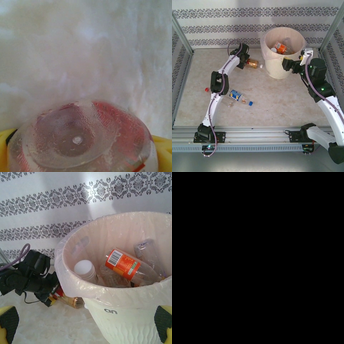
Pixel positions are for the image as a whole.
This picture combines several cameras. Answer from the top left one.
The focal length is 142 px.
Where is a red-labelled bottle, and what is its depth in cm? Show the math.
Pixel: (80, 138)
Endpoints: (13, 135), (151, 135)
Size in the image = 151 - 13 = 138 px
Real size: about 7.0 cm
Depth = focal length * real size / size in the image = 142 * 7.0 / 138 = 7.2 cm
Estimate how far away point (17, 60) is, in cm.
8.4
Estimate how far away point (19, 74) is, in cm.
8.6
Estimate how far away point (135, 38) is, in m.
0.12
